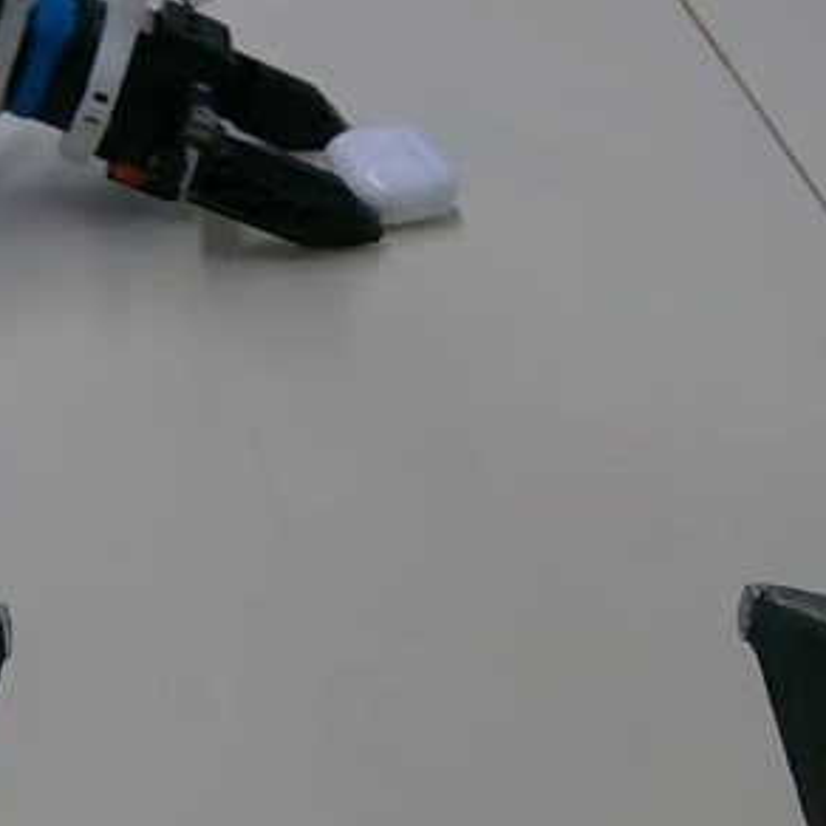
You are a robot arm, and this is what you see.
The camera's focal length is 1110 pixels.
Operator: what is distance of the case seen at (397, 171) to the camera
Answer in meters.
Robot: 0.433 meters.
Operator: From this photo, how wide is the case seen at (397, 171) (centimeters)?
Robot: 5.1 centimeters.
